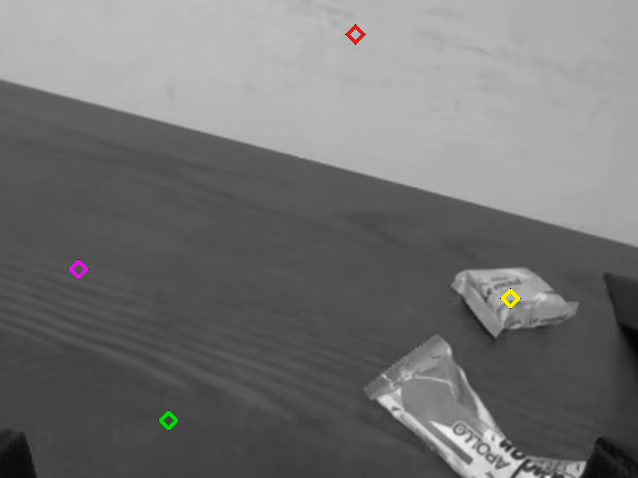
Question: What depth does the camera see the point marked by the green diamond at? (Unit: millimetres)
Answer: The camera is separated from the point marked by the green diamond by 304 millimeters.

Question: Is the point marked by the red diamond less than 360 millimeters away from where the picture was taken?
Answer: No

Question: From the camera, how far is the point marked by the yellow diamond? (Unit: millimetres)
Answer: Judging by eye, the point marked by the yellow diamond is 427 millimeters from the camera.

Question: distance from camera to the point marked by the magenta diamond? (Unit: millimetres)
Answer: The distance between the lens and the point marked by the magenta diamond is 395 millimeters.

